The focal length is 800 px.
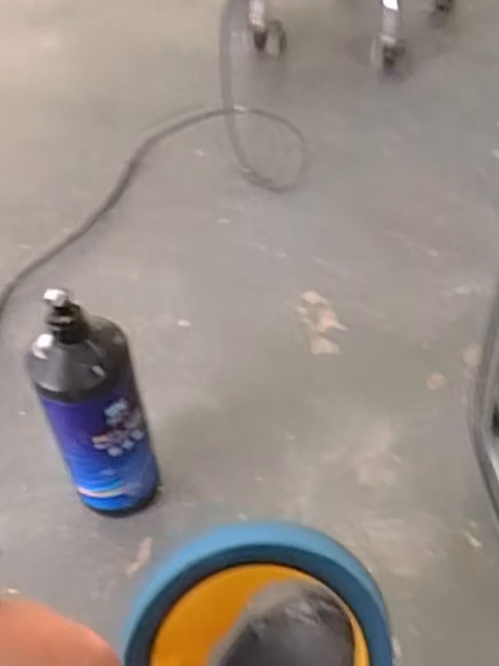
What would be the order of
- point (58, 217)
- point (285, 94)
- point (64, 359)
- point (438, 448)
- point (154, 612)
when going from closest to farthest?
point (154, 612)
point (64, 359)
point (438, 448)
point (58, 217)
point (285, 94)

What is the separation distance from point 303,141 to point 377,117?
0.14 metres

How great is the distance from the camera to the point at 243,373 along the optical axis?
897mm

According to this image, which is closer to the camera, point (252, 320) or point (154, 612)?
point (154, 612)

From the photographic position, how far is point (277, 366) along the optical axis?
903mm

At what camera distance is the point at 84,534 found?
0.77m

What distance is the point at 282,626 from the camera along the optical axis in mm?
332

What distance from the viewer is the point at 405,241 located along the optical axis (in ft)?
3.35

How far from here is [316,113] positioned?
1.21 m

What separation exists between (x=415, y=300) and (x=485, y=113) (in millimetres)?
366

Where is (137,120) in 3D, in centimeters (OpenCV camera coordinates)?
(-16.0, -30.5, 120.9)

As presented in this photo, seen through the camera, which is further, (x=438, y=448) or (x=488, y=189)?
(x=488, y=189)

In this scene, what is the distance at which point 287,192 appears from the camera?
42.33 inches

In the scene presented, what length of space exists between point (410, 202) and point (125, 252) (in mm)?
374

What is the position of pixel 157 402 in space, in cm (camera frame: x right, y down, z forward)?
(-9.7, 7.4, 85.8)

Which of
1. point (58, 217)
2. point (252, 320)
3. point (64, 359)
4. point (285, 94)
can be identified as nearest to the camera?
point (64, 359)

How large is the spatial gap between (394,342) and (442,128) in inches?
16.33

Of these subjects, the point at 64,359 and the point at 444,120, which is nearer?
the point at 64,359

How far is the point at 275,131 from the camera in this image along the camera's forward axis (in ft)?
3.78

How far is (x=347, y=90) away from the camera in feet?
4.05

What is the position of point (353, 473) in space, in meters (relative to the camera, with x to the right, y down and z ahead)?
(0.105, 0.141, 0.797)

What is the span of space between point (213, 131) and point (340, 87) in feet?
0.72

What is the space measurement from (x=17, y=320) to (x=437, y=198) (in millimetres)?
549
